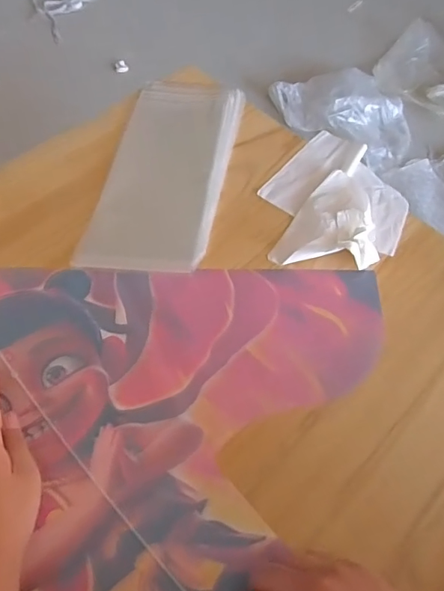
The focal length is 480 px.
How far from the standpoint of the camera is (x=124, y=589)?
16.79 inches

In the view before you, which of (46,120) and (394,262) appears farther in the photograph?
(46,120)

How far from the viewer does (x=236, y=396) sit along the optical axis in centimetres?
49.7

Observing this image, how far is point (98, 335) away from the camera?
53.9 centimetres

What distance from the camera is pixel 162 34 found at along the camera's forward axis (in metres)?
1.718

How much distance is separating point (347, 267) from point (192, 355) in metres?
0.203

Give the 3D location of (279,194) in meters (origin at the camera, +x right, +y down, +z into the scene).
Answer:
(0.077, -0.134, 0.624)

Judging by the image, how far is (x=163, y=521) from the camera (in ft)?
1.465

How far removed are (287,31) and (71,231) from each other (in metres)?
1.451

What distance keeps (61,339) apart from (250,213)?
0.861 ft

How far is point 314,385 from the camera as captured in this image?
498mm

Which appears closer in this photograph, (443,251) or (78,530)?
(78,530)

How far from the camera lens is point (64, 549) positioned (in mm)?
440

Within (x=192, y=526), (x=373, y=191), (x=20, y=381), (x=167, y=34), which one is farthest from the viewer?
(x=167, y=34)

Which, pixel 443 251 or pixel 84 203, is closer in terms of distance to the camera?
pixel 443 251

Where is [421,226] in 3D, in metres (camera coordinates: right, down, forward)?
(0.249, -0.087, 0.581)

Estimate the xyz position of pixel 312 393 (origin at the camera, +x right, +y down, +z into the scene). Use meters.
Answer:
(0.093, 0.096, 0.494)

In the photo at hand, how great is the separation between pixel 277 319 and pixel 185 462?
0.173 m

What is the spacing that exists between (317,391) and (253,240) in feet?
0.638

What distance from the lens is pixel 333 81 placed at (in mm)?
1343

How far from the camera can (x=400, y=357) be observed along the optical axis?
499 mm

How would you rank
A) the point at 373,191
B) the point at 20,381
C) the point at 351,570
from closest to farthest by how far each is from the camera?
the point at 351,570
the point at 20,381
the point at 373,191
